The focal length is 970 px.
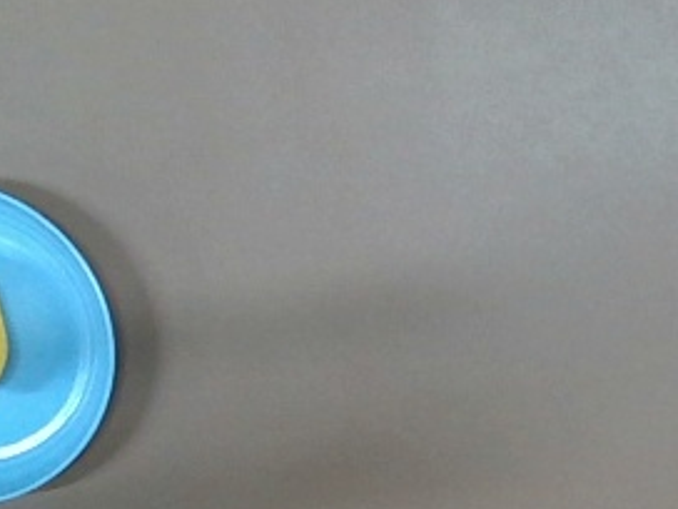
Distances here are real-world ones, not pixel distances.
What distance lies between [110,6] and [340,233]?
187 millimetres

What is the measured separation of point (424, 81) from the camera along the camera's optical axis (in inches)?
23.12

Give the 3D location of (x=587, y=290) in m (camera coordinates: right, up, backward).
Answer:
(0.154, -0.022, -0.583)

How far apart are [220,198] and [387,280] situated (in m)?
0.11

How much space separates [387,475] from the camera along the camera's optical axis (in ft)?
2.00

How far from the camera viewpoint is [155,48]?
1.993ft

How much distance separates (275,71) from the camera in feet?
1.97

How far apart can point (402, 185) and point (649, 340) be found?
180mm

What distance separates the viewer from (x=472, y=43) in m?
0.58

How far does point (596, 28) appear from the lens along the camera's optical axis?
57.1 cm

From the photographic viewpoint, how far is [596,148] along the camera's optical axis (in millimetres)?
576

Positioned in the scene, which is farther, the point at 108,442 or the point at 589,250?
the point at 108,442

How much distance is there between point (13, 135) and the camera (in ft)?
2.04

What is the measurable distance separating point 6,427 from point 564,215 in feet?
1.21

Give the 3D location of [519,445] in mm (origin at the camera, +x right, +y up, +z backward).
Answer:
(115, -121, -597)

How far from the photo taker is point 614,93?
0.57 m

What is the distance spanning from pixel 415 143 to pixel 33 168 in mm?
231

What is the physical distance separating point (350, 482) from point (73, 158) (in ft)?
0.85

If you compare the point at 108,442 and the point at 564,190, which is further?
the point at 108,442

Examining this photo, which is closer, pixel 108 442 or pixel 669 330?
pixel 669 330

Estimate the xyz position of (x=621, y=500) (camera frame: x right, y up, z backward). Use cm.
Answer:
(18.1, -15.7, -59.0)
